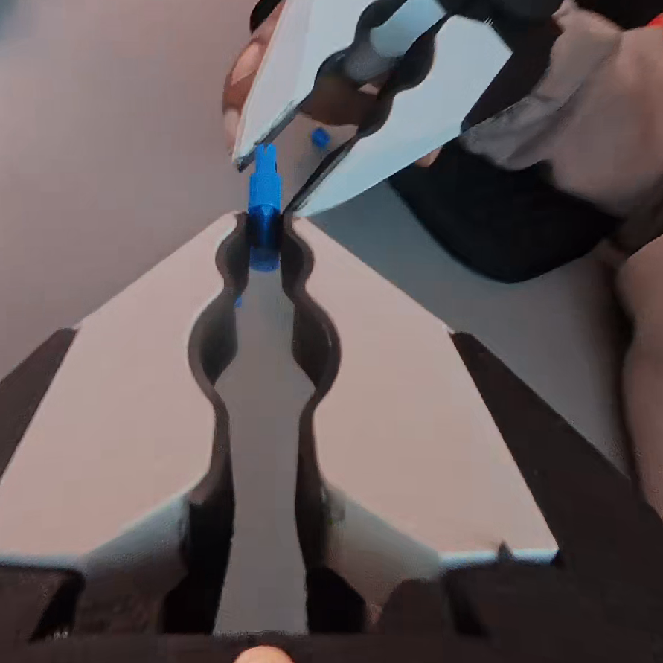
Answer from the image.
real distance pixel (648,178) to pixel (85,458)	15 inches
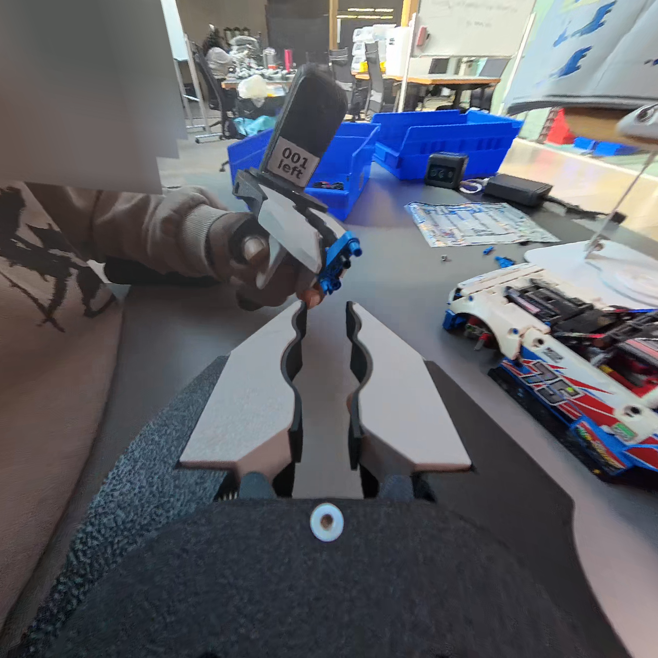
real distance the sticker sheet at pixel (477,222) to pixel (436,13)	114 inches
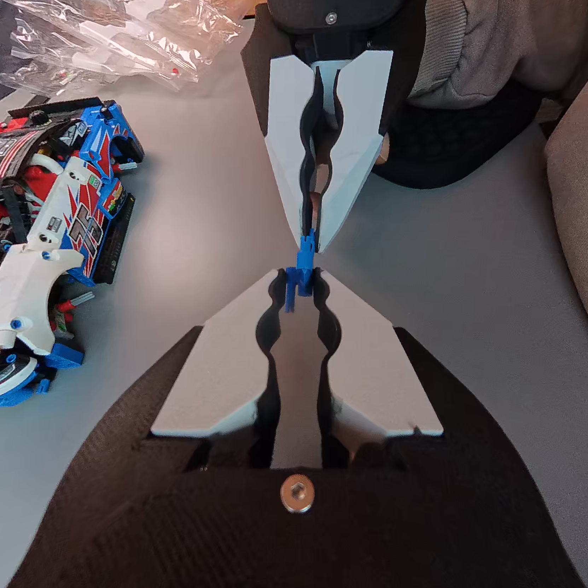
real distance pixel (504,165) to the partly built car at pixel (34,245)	14 inches
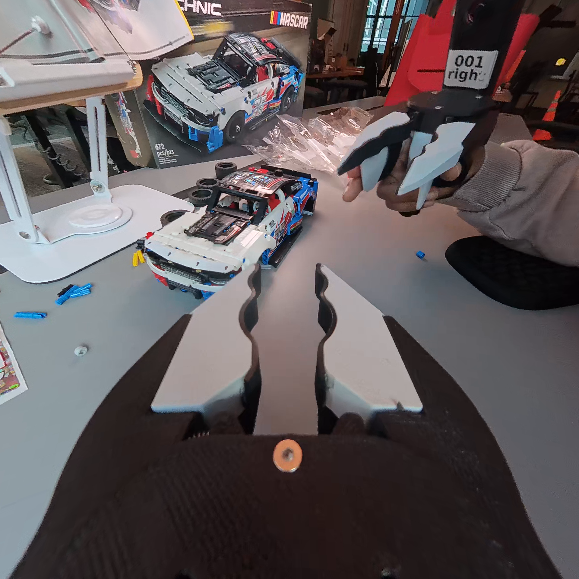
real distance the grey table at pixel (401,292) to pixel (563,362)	6 inches
